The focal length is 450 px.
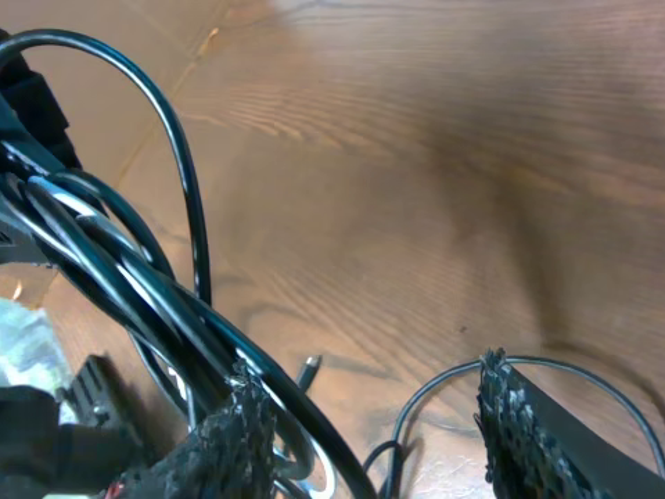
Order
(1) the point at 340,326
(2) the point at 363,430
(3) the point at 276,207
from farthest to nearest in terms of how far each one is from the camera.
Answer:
(3) the point at 276,207
(1) the point at 340,326
(2) the point at 363,430

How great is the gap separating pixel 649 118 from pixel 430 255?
0.183 meters

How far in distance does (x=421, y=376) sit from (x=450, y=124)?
0.764 ft

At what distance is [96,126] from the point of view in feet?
2.853

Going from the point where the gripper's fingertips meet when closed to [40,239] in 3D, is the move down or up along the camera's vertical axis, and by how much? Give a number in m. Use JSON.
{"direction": "up", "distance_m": 0.037}

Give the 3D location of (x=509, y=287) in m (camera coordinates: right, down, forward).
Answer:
(0.126, 0.027, 0.313)

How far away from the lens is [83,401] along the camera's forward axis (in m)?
0.585

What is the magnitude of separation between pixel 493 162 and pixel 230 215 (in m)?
0.355

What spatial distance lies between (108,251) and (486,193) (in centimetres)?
30.2

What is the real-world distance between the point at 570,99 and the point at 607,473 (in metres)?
0.357

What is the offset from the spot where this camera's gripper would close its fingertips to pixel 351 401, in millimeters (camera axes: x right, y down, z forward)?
(10, 87, 265)

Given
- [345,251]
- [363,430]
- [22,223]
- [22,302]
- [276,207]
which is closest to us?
[22,223]

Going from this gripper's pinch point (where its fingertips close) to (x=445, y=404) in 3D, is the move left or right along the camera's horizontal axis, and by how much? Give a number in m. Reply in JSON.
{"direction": "right", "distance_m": 0.074}

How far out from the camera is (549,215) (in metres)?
0.316

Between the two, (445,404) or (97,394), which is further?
(97,394)

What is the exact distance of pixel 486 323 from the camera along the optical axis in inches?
12.33

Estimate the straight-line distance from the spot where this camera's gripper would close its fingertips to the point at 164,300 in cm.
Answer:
5.9

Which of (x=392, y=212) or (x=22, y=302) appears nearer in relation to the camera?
(x=392, y=212)

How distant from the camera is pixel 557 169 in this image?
0.326m

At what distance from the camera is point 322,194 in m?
0.494

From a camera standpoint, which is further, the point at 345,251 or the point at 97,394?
the point at 97,394

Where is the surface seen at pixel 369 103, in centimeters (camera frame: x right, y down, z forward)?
(4.3, -16.7, 51.0)

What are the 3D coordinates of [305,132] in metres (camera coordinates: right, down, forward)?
(-0.033, -0.148, 0.571)

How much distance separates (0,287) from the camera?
871 millimetres

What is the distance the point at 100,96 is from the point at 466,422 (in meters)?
0.864

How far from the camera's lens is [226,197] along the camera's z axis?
626mm

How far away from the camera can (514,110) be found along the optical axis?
1.228ft
